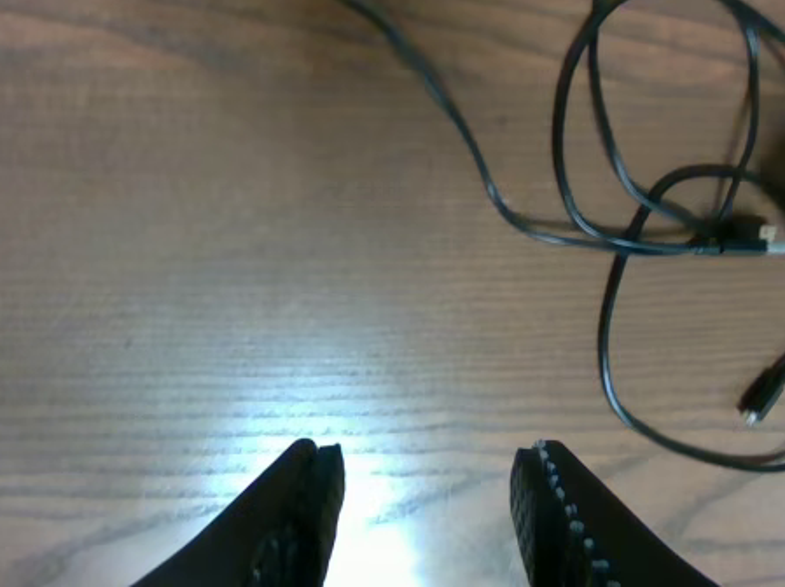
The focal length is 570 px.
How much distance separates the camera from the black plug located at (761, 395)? 29.4 centimetres
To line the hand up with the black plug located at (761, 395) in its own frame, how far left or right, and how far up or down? right by 17.4 centimetres; down by 11.5 centimetres
